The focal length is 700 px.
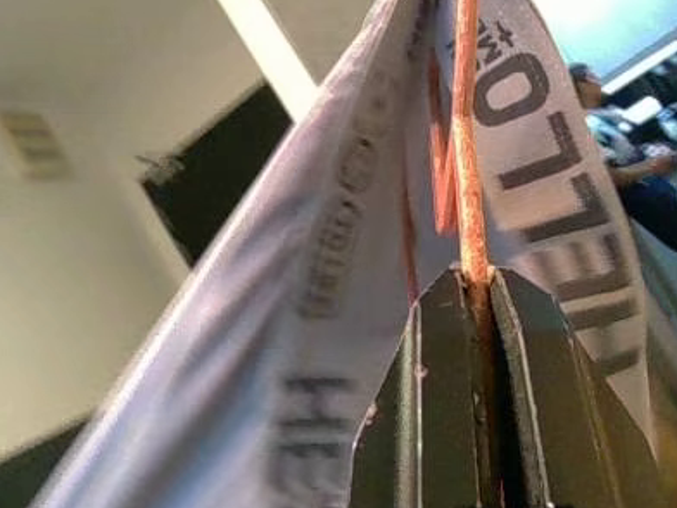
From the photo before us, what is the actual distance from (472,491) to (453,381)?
0.013 m

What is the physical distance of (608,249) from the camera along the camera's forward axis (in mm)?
143

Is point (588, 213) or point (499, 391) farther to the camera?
point (588, 213)

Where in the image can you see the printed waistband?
(301,365)

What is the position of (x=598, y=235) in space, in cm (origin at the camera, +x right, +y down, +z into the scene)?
(5.5, -0.4, 14.2)

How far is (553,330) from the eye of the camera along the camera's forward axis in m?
0.082

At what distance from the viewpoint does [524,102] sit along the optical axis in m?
0.151

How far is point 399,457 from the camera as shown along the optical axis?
2.81 inches

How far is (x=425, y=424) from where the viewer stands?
0.242ft

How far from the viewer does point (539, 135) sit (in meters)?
0.147

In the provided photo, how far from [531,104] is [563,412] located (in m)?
0.094

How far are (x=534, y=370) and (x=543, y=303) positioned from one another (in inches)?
0.56

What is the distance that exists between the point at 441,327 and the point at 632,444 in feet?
0.082

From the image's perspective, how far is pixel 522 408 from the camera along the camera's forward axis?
0.245ft

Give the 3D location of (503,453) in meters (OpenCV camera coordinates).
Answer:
(0.019, 0.023, 0.081)

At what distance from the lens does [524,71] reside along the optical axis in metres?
0.151
